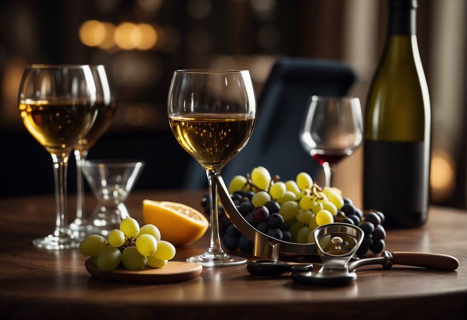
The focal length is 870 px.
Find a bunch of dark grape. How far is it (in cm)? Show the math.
Position in the image: (253, 217)
Edge pixels: (205, 212), (288, 225)
Size in pixels = √((288 − 205)² + (225 − 212)²) = 84 px
Actual size ≈ 9.4 cm
Distance = focal length × actual size ÷ size in pixels = 870 × 9.4 ÷ 84 = 97.4 cm
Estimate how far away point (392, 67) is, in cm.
124.7
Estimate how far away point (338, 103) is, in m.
1.222
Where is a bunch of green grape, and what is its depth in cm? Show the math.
Position in the image: (293, 200)
Edge pixels: (234, 177), (338, 219)
Size in pixels = √((338 − 234)² + (219 − 177)²) = 112 px
Actual size ≈ 12.8 cm
Distance = focal length × actual size ÷ size in pixels = 870 × 12.8 ÷ 112 = 99.4 cm
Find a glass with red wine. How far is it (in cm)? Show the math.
Position in the image: (331, 130)
Edge pixels: (326, 185), (339, 96)
Size in pixels = √((339 − 326)² + (185 − 96)²) = 90 px
Actual size ≈ 12.7 cm
Distance = focal length × actual size ÷ size in pixels = 870 × 12.7 ÷ 90 = 122.8 cm
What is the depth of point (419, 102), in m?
1.237
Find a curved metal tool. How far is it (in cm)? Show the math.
Position in the image: (256, 236)
Edge pixels: (215, 179), (315, 254)
Size in pixels = √((315 − 215)² + (254 − 179)²) = 125 px
Actual size ≈ 13.3 cm
Distance = focal length × actual size ÷ size in pixels = 870 × 13.3 ÷ 125 = 92.6 cm
